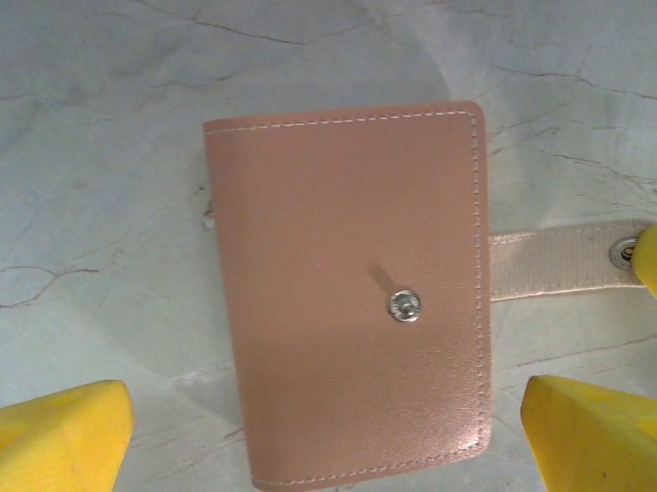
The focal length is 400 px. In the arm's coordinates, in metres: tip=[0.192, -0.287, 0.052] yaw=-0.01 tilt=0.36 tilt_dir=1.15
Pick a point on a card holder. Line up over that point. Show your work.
Card holder: at (344, 292)
Going straight down, the gripper lands at: (316, 368)
Error right in the image ≈ 0.007 m
Error up in the image ≈ 0.021 m
Image right, in the arm's axes = (cos(yaw), sin(yaw)) = (cos(-0.01), sin(-0.01)) = (1.000, -0.010)
Image up, in the arm's axes = (-sin(yaw), cos(yaw)) = (0.010, 1.000)
Move = error right × image right + error up × image up = 0.007 × (1.000, -0.010) + 0.021 × (0.010, 1.000) = (0.007, 0.021) m
Target = tip + move = (0.192, -0.287) + (0.007, 0.021) = (0.199, -0.266) m
Distance to move = √(0.007² + 0.021²) = 0.022 m
Lined up to begin with (within 0.02 m)? 0.022 ≥ 0.02, so no
